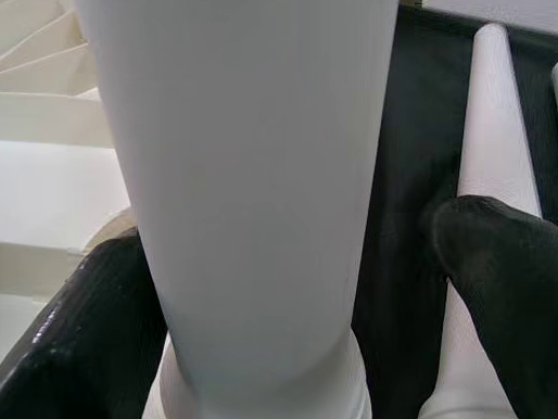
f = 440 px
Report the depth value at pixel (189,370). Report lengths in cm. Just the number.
8.0
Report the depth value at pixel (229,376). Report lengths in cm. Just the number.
7.5
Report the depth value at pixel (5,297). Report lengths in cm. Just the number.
18.3
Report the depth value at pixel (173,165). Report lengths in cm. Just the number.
5.5
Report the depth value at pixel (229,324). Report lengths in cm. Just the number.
6.7
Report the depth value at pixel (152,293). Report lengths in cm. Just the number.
7.3
